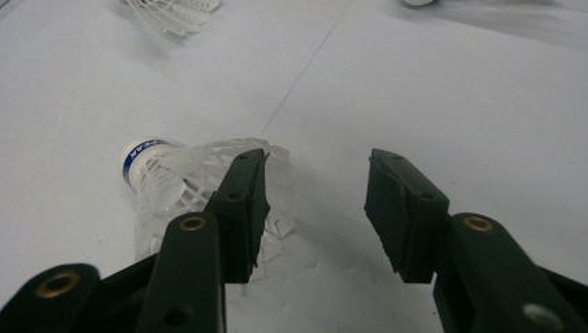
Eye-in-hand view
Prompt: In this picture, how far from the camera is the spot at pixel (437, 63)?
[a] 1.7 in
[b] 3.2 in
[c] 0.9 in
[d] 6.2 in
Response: [d] 6.2 in

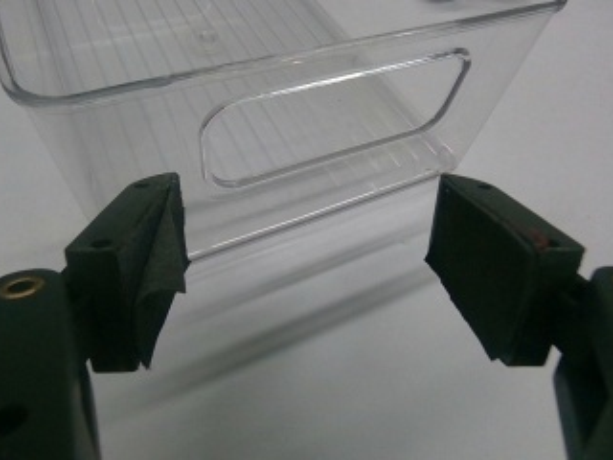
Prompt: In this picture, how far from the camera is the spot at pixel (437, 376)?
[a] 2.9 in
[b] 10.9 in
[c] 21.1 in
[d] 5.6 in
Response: [d] 5.6 in

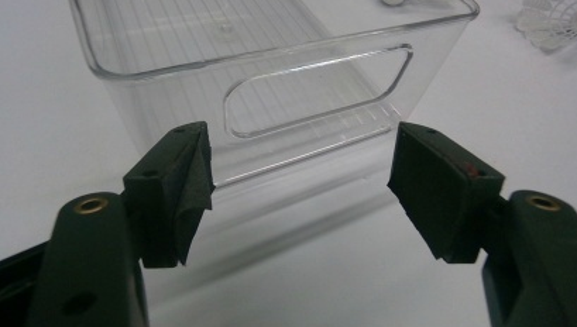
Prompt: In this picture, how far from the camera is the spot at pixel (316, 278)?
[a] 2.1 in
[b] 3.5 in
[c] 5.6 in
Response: [c] 5.6 in

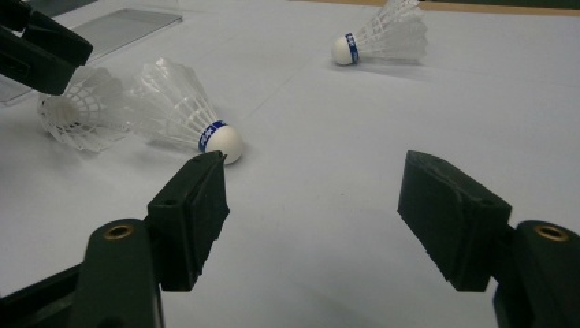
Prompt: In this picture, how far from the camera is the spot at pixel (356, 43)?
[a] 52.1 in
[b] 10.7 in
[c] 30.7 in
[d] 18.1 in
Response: [b] 10.7 in

